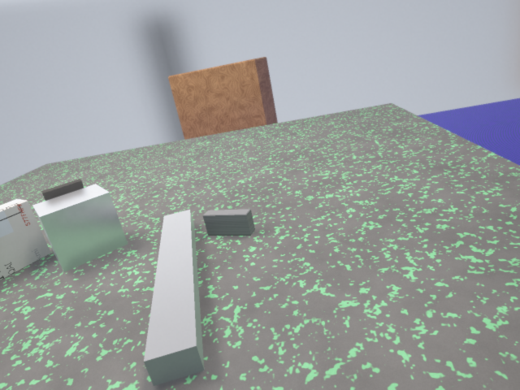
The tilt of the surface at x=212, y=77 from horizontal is 90°.
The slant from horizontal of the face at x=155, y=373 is 90°.
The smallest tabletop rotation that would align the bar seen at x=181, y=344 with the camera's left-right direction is 78°.
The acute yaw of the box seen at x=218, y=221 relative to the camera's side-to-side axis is 20°.
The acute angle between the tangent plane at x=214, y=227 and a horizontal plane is 90°.
